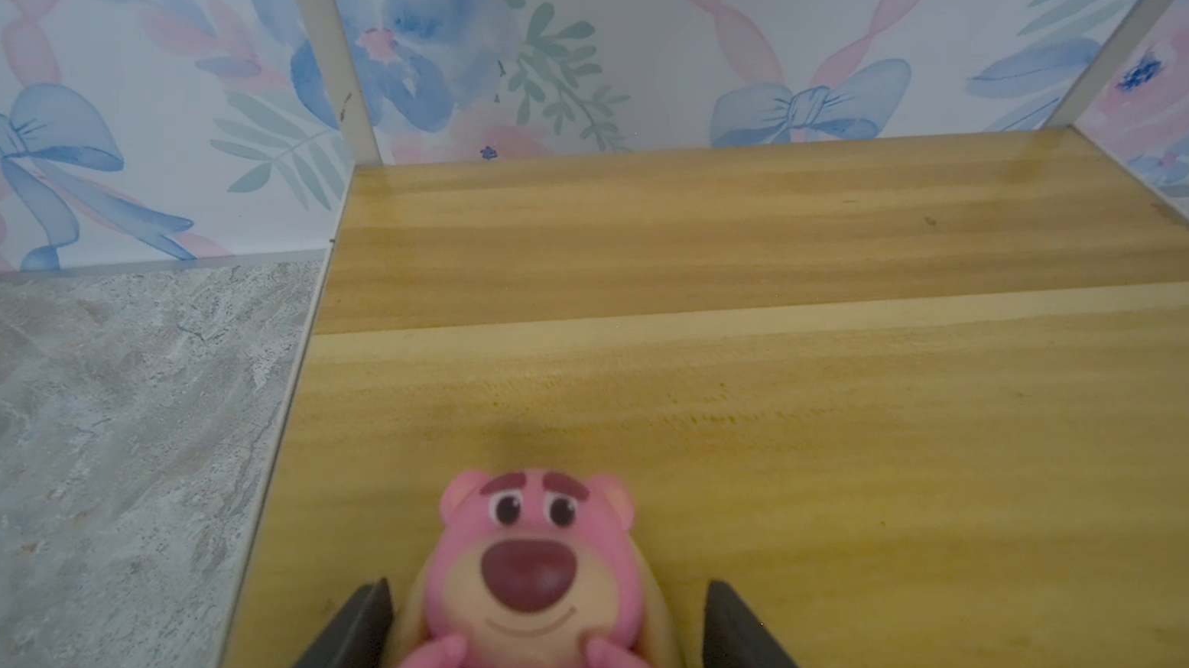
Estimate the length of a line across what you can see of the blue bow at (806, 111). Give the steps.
Real size ≈ 14.3 cm
Edges: (710, 129), (902, 94)
Apparent size = √((902 - 710)² + (129 - 94)²) = 195 px
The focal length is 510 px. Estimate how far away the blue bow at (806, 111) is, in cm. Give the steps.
Depth = focal length · real size / apparent size = 510 · 14.3 / 195 = 37.4 cm
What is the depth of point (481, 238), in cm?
17.6
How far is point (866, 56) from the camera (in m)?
0.36
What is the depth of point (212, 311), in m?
0.37
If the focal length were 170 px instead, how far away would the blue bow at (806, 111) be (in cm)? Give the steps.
Depth = focal length · real size / apparent size = 170 · 14.3 / 195 = 12.5 cm
